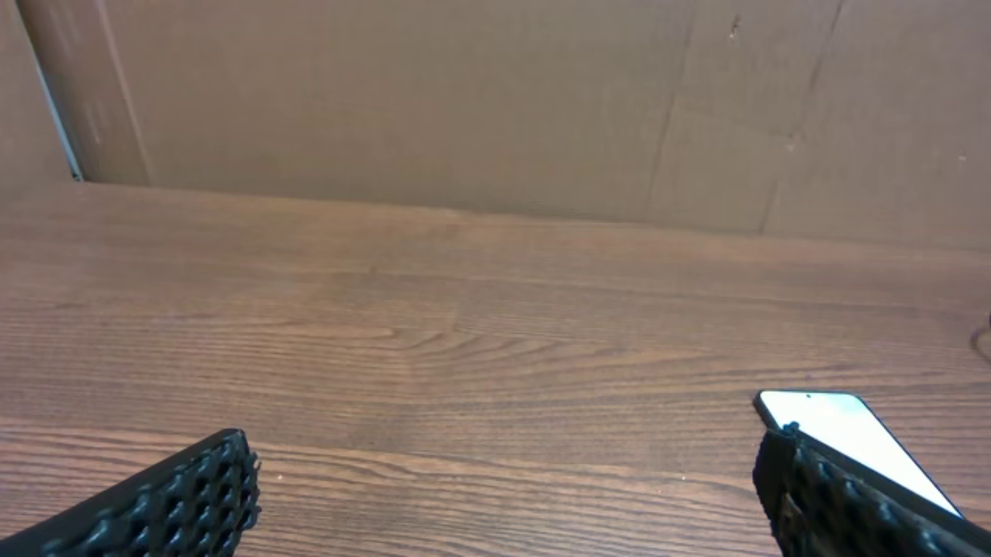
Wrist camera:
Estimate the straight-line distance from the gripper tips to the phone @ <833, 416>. 34.1 cm
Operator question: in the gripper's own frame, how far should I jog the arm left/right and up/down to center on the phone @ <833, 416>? 22.9 cm to the right; 16.1 cm down
